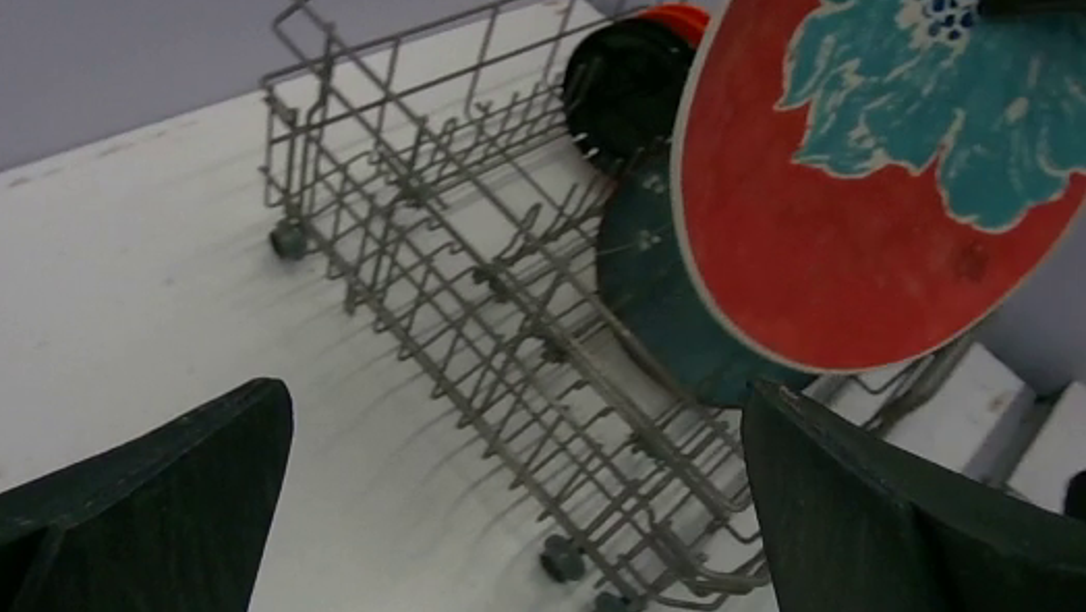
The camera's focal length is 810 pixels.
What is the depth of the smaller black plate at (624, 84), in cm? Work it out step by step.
True size: about 14.4 cm
Edge pixels: (599, 168), (642, 19)
Size in pixels = sqrt((642 - 599)^2 + (168 - 19)^2) = 155 px
Depth = focal length * true size / size in pixels = 810 * 14.4 / 155 = 75.3 cm
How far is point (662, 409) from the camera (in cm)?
67.1
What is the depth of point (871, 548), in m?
0.090
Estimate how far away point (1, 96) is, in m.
0.586
